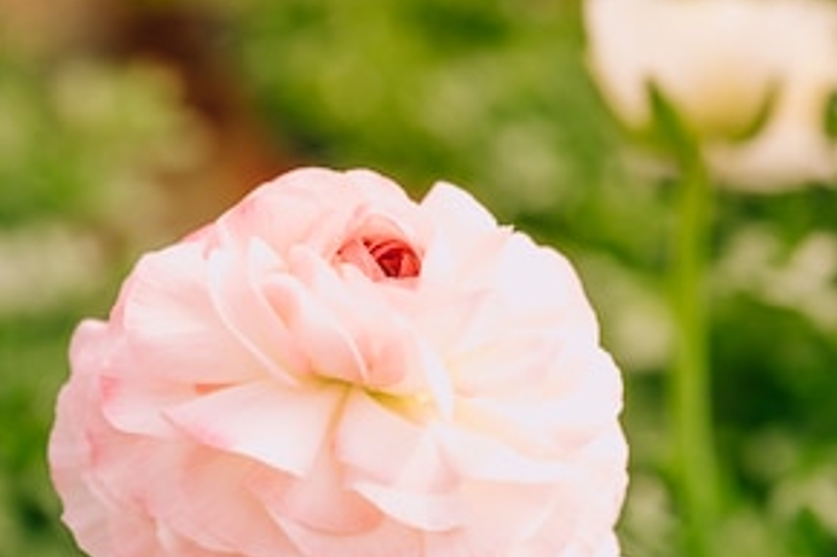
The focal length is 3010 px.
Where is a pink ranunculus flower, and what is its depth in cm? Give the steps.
Position in the image: (350, 451)
Edge pixels: (56, 422), (621, 486)
Size in pixels = sqrt((621 - 56)^2 + (486 - 422)^2) = 569 px
Actual size: about 7.9 cm
Depth = focal length * actual size / size in pixels = 3010 * 7.9 / 569 = 41.8 cm
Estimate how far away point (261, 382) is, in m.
0.422
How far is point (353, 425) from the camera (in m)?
0.421
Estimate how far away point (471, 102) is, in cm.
92.5
